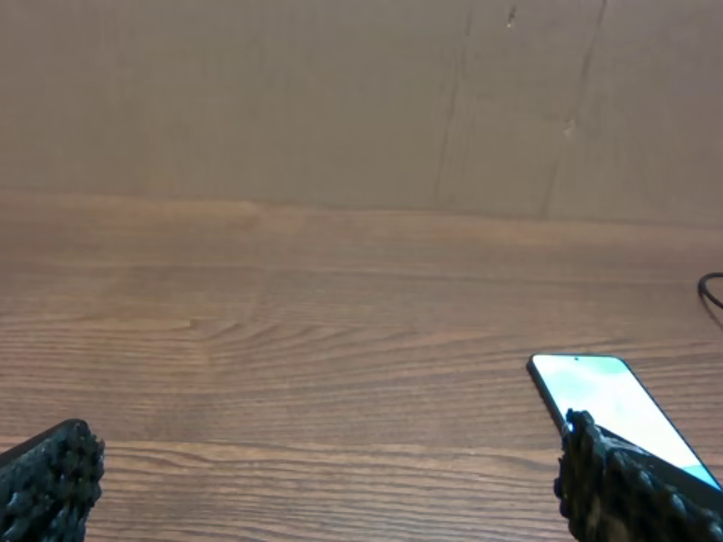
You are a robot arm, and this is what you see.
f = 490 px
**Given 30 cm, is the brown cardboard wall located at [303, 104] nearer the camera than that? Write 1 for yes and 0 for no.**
0

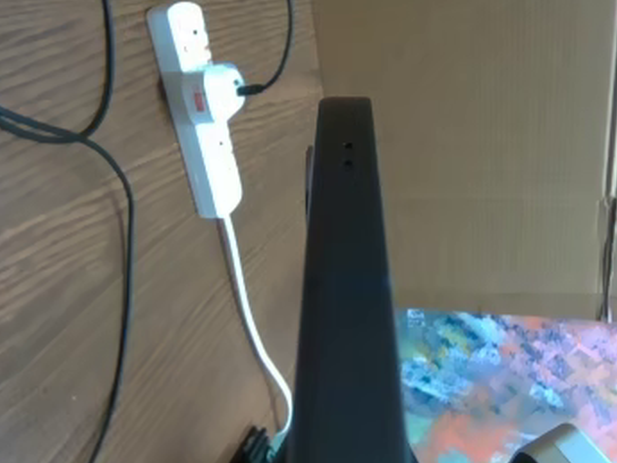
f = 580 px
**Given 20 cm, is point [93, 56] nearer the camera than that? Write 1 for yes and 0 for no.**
0

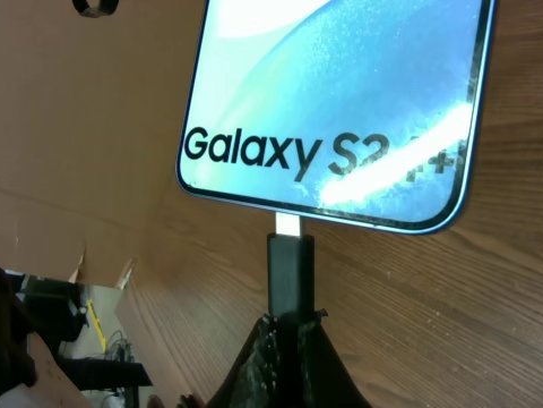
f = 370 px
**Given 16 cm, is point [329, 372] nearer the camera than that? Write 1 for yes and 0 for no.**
1

